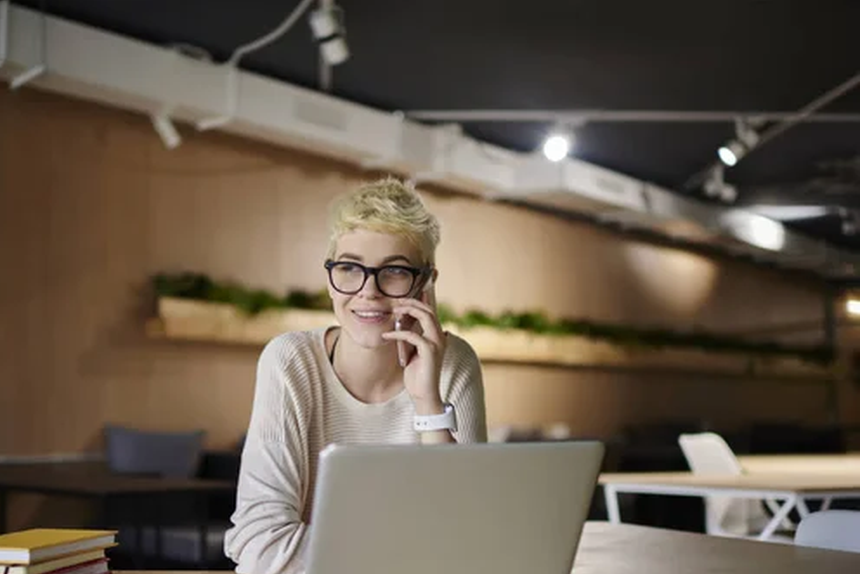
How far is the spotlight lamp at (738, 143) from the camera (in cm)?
703.9
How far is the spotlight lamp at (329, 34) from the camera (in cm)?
512.5
